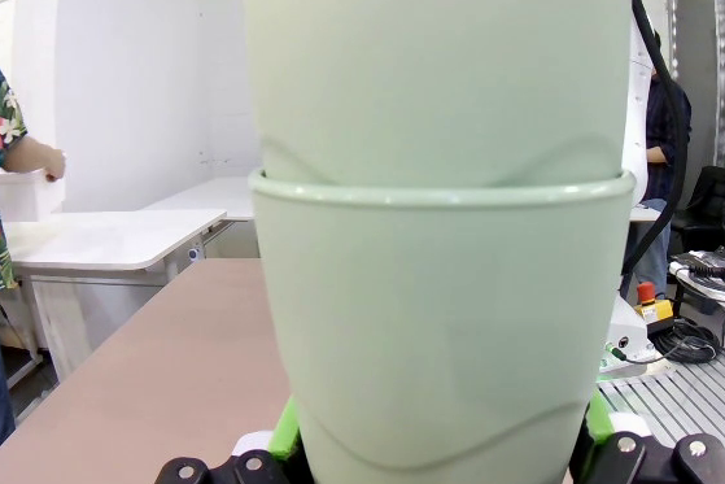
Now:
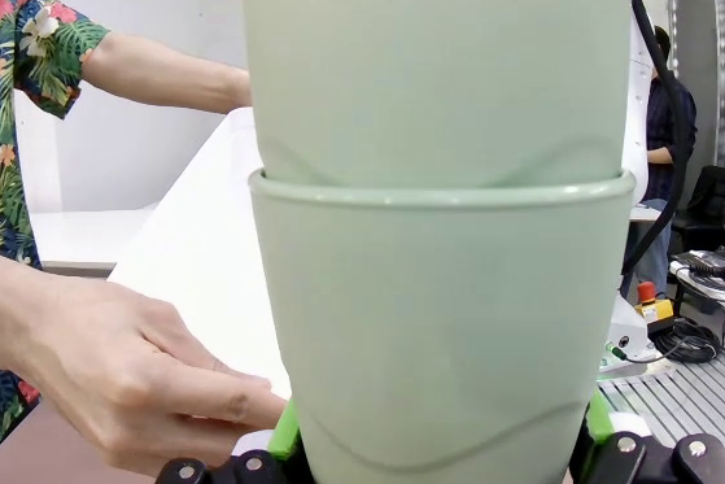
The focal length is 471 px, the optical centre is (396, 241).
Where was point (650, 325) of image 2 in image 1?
[650, 325]
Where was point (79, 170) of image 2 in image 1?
[79, 171]
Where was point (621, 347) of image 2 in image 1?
[621, 347]
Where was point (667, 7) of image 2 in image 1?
[666, 7]
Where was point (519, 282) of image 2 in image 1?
[519, 288]
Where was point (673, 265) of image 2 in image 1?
[673, 265]
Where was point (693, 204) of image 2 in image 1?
[692, 204]
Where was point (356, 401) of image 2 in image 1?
[359, 404]
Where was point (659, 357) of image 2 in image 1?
[659, 358]
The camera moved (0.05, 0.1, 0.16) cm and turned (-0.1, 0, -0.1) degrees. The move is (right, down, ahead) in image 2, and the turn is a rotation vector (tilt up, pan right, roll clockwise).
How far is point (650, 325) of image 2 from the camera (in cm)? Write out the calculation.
Same point in image 1: (650, 325)
Lens distortion: too large to triangulate
Estimated depth ≈ 86.1 cm
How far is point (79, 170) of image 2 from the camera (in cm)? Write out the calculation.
Same point in image 1: (79, 171)
Lens distortion: too large to triangulate
Estimated depth ≈ 169.7 cm
